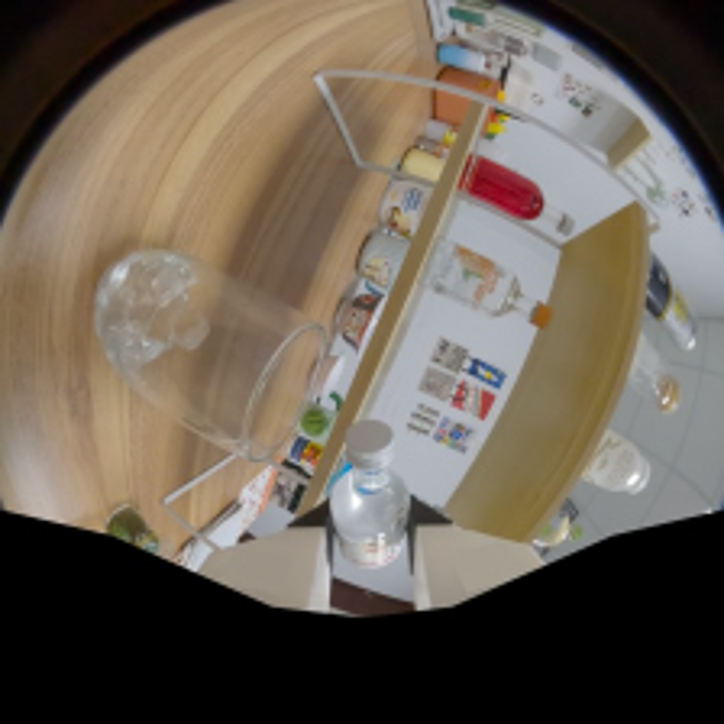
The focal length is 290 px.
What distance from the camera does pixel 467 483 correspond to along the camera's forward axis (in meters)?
0.338

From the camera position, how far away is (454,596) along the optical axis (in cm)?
5.0

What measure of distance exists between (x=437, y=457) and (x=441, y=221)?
2.107 metres

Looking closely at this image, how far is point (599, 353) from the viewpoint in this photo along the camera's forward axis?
0.544 feet

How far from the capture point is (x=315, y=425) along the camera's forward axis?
64.1 centimetres

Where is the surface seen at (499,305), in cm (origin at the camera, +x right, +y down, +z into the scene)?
(9.0, -3.8, 16.7)

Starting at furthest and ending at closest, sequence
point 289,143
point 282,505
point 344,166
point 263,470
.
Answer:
point 282,505 > point 263,470 > point 344,166 > point 289,143

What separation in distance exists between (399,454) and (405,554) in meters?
1.112

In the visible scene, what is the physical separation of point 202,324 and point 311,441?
0.628 m

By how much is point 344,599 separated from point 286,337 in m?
3.111

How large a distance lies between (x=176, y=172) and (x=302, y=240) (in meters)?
0.212

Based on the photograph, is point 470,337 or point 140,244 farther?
point 470,337

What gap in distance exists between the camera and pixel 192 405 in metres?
0.083

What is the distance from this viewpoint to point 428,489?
206.9 cm

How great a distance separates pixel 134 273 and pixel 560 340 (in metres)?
0.350

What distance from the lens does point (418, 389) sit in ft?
6.574

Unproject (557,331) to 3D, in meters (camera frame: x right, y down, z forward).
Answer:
(0.218, -0.037, 0.259)

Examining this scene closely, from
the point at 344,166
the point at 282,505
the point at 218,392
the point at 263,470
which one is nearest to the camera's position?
the point at 218,392

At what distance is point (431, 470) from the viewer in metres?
2.047

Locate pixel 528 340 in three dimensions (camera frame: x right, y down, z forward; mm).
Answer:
(1217, -169, 1811)

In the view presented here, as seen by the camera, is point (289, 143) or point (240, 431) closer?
point (240, 431)

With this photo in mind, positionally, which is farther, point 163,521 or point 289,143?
point 163,521

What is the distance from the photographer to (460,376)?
1935mm
